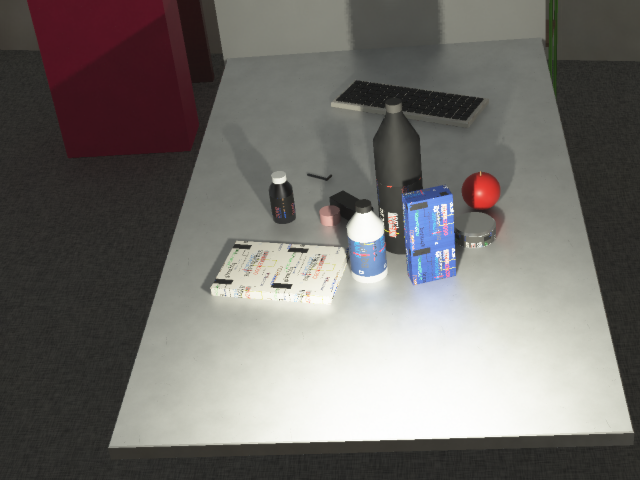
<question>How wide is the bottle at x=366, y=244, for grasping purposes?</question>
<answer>0.2ft</answer>
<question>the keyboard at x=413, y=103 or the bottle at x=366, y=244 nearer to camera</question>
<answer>the bottle</answer>
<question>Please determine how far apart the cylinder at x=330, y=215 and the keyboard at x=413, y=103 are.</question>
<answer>1.7ft</answer>
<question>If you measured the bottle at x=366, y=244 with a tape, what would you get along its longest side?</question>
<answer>0.5ft</answer>
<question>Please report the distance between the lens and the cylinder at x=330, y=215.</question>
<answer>7.6ft</answer>
